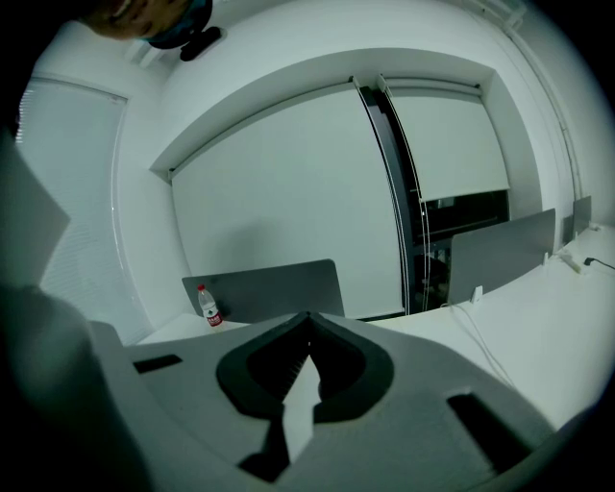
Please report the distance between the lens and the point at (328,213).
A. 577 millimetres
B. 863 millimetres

A

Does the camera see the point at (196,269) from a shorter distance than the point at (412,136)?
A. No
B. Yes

A

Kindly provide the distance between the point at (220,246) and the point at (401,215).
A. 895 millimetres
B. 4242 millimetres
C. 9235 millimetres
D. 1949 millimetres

A

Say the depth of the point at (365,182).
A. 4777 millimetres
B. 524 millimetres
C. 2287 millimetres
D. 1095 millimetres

B

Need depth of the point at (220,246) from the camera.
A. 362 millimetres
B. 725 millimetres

B

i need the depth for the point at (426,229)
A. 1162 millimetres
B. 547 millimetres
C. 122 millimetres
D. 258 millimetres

B

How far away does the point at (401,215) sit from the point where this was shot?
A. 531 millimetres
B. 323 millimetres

A

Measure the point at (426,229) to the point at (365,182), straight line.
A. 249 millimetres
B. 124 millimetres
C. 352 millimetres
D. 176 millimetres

C

